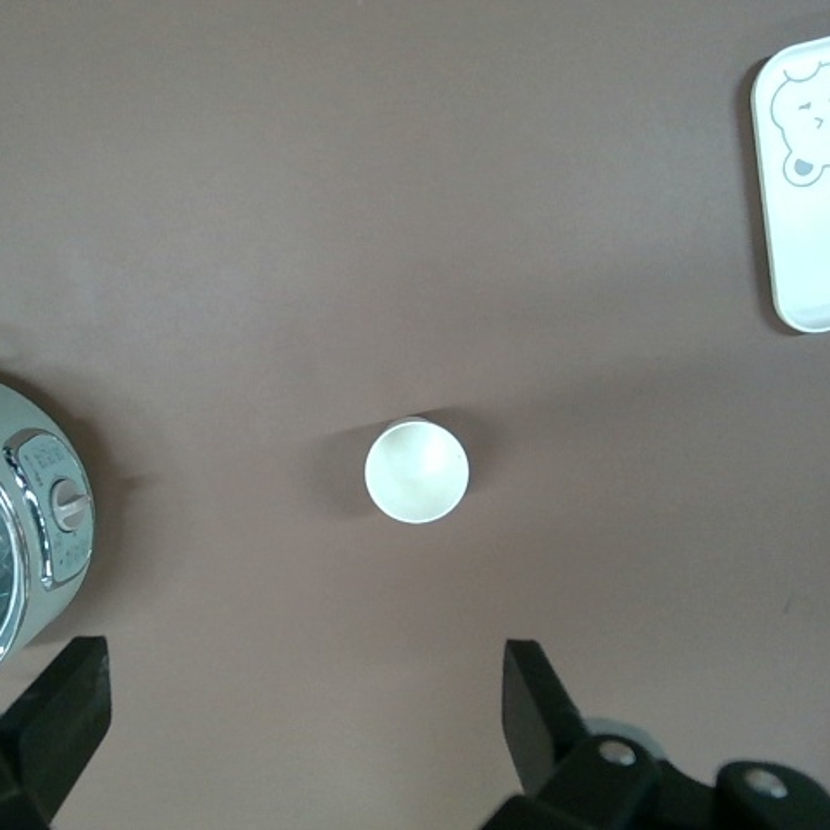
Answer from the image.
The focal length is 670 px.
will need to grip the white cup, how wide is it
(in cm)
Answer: 8.4 cm
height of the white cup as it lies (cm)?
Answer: 4.7 cm
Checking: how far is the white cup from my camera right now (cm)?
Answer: 57.1 cm
